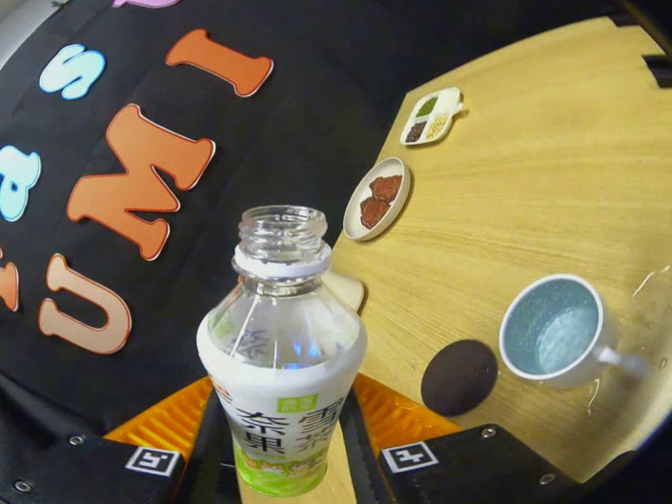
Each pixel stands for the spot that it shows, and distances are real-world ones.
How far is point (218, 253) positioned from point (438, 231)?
0.508 metres

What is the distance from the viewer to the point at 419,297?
0.419 metres

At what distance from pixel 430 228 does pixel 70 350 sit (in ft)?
3.155

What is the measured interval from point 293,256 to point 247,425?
0.080 meters

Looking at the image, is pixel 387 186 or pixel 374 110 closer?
pixel 387 186

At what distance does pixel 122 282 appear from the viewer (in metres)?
0.637

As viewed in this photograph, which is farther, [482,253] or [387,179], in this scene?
[387,179]

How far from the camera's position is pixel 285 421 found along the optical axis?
9.6 cm

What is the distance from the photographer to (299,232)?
0.090 metres

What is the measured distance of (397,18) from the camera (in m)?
0.789

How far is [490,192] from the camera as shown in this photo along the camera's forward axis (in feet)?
1.283

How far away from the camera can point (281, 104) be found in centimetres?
71.3

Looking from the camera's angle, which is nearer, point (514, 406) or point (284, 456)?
point (284, 456)

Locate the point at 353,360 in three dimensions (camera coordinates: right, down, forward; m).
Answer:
(0.007, 0.041, 0.099)

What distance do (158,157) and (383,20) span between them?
2.964 feet

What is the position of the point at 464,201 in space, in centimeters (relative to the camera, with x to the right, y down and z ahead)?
(19.3, -8.2, 43.0)

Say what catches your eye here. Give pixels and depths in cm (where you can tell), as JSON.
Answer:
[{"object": "cup", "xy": [555, 344]}, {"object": "bottle", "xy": [280, 364], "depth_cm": 8.7}, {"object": "wooden bench", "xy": [570, 174]}, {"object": "divided dish", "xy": [433, 116], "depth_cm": 59.5}, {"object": "dark round coaster", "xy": [459, 376], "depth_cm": 29.8}]

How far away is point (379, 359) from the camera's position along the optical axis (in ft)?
1.363
